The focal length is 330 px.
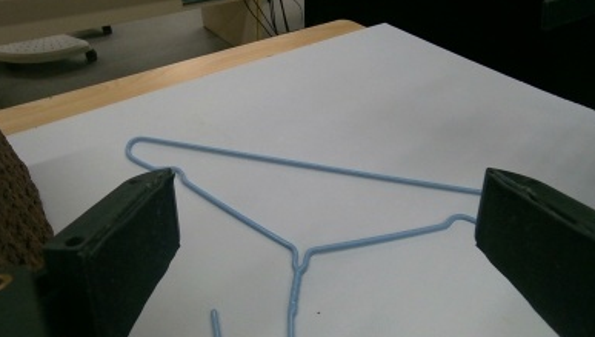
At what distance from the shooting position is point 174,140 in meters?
0.357

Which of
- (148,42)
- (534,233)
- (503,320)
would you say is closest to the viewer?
(534,233)

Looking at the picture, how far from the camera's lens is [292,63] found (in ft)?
1.635

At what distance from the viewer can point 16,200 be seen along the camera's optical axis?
0.202 metres

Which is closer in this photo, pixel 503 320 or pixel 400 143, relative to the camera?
pixel 503 320

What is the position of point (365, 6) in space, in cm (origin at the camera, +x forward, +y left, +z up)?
(115.7, -23.6, 56.5)

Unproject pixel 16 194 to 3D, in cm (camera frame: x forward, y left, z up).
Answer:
(20.8, 17.9, -1.7)

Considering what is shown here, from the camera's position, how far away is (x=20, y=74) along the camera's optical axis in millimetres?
1490

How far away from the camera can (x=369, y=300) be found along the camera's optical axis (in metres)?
0.245

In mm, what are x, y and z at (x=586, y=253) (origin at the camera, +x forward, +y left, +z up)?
(63, -54, -16)

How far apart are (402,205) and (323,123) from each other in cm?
13.8

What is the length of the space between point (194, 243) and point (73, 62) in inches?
69.79

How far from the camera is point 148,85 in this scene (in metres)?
0.461

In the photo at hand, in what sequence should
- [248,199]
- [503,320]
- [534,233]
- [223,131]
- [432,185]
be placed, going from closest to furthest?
[534,233]
[503,320]
[248,199]
[432,185]
[223,131]

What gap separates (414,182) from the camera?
333 millimetres

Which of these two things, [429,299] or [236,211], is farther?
[236,211]

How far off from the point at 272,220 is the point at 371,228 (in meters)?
0.086

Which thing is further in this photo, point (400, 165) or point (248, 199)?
point (400, 165)

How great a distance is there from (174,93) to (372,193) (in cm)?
27.8

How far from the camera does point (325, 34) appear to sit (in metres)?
0.626

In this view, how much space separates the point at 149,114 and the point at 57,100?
14.4cm

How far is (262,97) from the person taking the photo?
42.7 cm

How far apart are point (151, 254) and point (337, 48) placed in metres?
0.529
